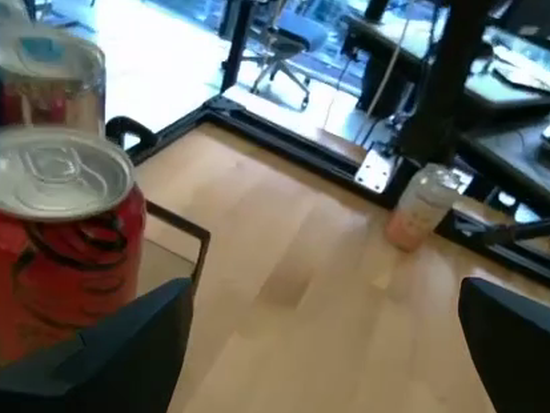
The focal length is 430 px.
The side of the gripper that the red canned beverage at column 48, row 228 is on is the left.
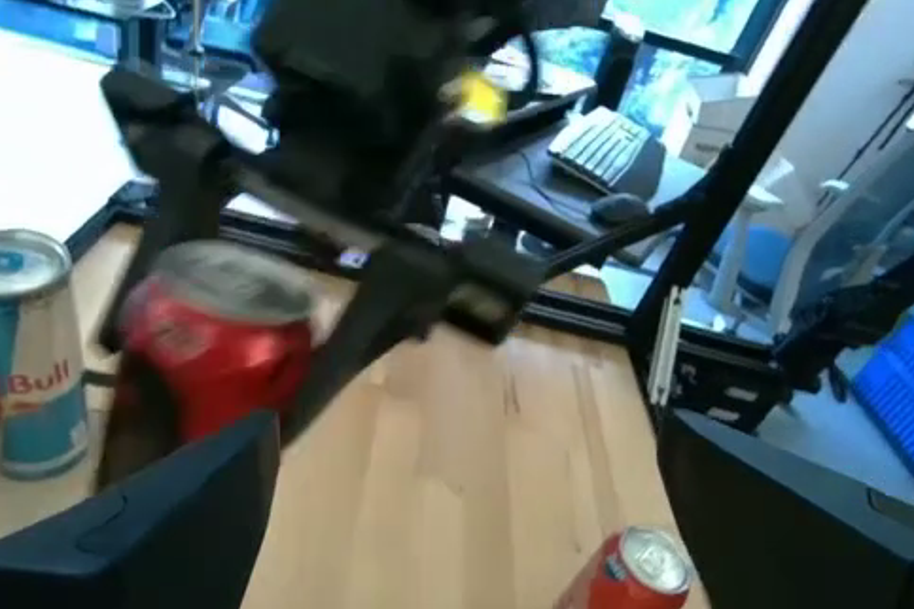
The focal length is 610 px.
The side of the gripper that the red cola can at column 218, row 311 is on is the left.
